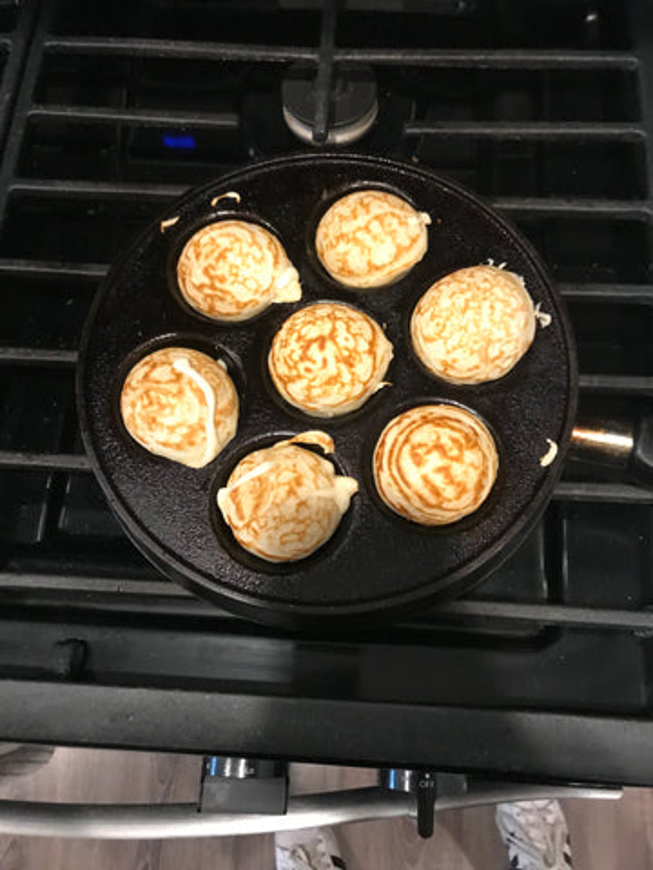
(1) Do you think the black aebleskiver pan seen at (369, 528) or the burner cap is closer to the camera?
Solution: The black aebleskiver pan.
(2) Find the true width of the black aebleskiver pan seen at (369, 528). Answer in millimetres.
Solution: Around 225 millimeters.
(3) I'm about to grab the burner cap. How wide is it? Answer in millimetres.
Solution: Around 51 millimeters.
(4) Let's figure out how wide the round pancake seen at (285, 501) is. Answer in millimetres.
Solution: Around 59 millimeters.
